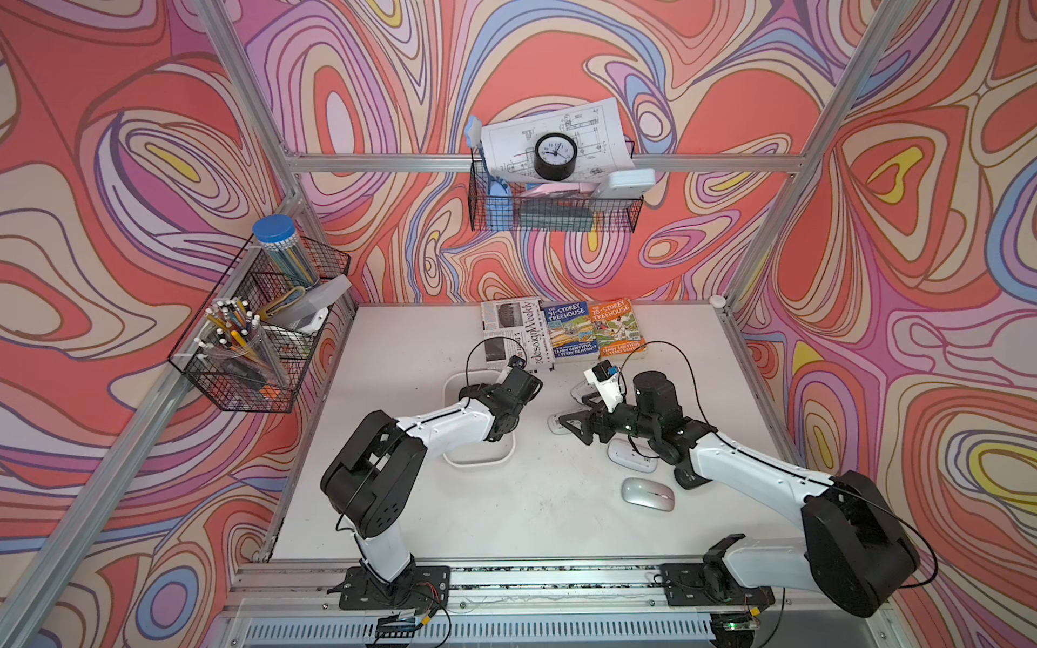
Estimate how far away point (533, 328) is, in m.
1.116
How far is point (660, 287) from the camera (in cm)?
123.7
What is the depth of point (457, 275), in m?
1.182
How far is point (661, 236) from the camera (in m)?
1.097
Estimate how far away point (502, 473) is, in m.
0.892
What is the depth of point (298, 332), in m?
0.714
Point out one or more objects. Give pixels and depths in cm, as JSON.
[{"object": "blue lid pencil jar", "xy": [293, 261], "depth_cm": 74.7}, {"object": "blue treehouse book", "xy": [570, 326], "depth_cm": 113.9}, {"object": "silver mouse", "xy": [650, 494], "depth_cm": 84.2}]
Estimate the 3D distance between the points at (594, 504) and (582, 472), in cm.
7.1
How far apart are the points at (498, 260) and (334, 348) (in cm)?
55.0
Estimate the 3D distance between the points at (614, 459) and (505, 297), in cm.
59.6
